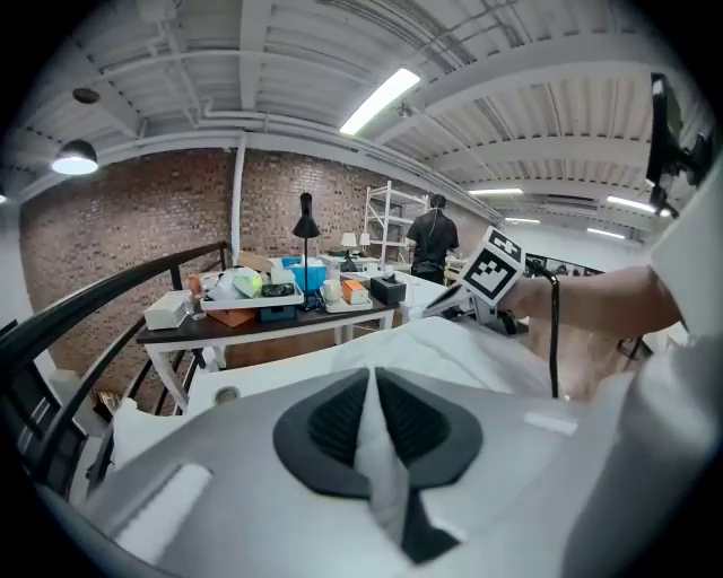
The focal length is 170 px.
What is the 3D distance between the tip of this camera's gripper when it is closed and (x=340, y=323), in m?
0.670

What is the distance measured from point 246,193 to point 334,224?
1464 millimetres

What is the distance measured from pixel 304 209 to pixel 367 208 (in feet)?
8.516

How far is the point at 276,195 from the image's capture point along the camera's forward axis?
7.297ft

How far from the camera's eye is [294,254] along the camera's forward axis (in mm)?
2596

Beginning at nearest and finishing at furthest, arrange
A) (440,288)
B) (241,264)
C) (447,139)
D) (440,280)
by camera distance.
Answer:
(241,264) → (440,288) → (440,280) → (447,139)

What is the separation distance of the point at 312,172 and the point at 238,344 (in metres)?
2.630

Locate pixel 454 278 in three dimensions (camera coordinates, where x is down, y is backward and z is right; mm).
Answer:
(-83, -1891, 1043)

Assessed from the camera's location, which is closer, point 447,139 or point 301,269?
point 301,269

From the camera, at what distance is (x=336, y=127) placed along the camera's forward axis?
83.82 inches

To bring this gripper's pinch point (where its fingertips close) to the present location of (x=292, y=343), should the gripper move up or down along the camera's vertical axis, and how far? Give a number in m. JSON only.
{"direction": "down", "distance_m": 0.550}

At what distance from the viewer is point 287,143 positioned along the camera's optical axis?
6.609 ft

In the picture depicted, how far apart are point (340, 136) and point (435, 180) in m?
2.386

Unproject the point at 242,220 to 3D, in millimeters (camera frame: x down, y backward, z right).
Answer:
(-935, -2071, -1789)

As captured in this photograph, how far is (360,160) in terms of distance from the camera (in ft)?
8.739

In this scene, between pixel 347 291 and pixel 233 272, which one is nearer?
pixel 233 272

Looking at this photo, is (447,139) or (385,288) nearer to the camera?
(385,288)

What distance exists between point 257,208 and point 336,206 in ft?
4.137

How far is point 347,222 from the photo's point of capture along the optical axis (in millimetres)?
2929

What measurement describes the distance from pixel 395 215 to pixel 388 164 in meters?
1.036

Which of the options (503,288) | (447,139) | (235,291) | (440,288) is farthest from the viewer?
(447,139)

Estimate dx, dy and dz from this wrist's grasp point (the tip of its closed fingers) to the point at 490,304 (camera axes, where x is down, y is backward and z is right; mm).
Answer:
(-29, -85, 155)

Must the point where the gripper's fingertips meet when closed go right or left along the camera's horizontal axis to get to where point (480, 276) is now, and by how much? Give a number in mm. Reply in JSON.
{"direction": "right", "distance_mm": 137}

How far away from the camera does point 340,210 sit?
2.802 metres

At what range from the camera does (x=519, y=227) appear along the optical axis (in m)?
4.669

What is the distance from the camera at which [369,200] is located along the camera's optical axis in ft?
9.811

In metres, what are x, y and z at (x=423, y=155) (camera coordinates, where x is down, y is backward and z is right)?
(-2.759, -3.013, 1.199)
